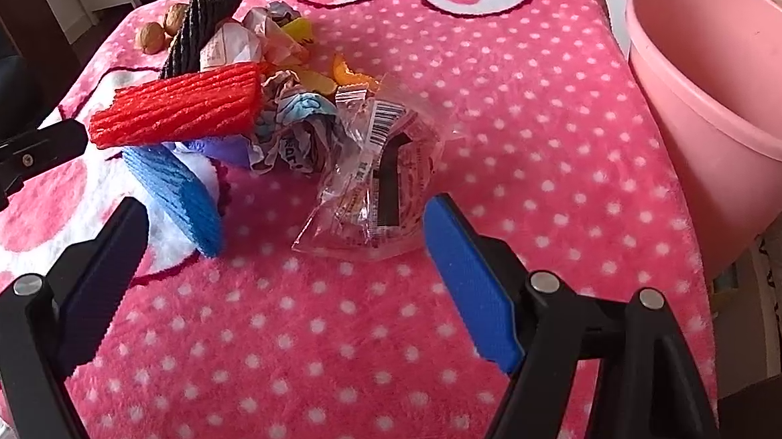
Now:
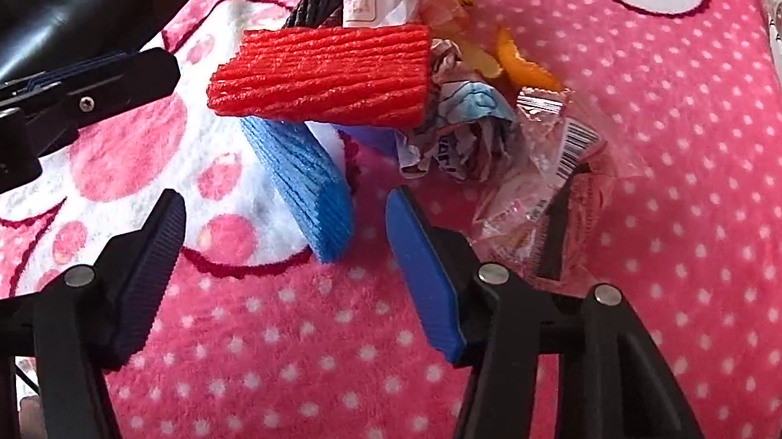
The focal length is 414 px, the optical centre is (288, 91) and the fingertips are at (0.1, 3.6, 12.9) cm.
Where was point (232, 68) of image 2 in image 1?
[106, 111]
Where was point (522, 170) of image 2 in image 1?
[349, 150]
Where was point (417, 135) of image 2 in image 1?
[263, 141]
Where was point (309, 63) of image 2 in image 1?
[164, 100]
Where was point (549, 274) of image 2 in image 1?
[390, 223]
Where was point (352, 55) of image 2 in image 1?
[197, 90]
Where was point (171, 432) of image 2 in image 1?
[111, 424]
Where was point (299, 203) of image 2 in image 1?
[183, 217]
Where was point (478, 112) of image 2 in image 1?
[304, 112]
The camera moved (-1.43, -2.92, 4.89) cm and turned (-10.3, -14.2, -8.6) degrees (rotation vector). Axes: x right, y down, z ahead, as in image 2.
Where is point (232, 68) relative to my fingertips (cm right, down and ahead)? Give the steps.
Same point in image 1: (106, 111)
Lens distortion: small
Corrected for the turn = (106, 111) rotated by (10.3, 14.2, 8.6) degrees = (221, 19)
Parallax in y = 19 − 68 = -49 px
Pixels from centre = 19 − 91 = -72 px
Depth = (focal length × move down − pixels from centre × move ahead) / parallax = (414 × (-2.92) − (-72) × 4.89) / (-49) = (-1208.88 − (-352.08)) / (-49) = -856.8 / (-49) = 17.5 cm
Right of the camera = (x − centre x) × depth / focal length = (232 − 288) × 17.5 / 414 = -2.4 cm
Down from the camera = (y − centre y) × depth / focal length = (68 − 91) × 17.5 / 414 = -1.0 cm
From the fingertips = (right, down, depth) − fingertips = (-2.4, -1.0, 17.5) − (0.1, 3.6, 12.9) = (-2.5, -4.6, 4.6) cm
Would the fingertips close on that exact spot? no
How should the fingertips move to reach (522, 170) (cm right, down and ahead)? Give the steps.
Same point in image 1: (349, 150)
Lens distortion: too large to triangulate
Estimated depth ≈ 14.0 cm
Right of the camera ≈ 9.1 cm
Down from the camera ≈ 3.1 cm
From the fingertips = (right, down, depth) − fingertips = (9.1, 3.1, 14.0) − (0.1, 3.6, 12.9) = (9.0, -0.5, 1.1) cm
Would the fingertips close on that exact spot? no
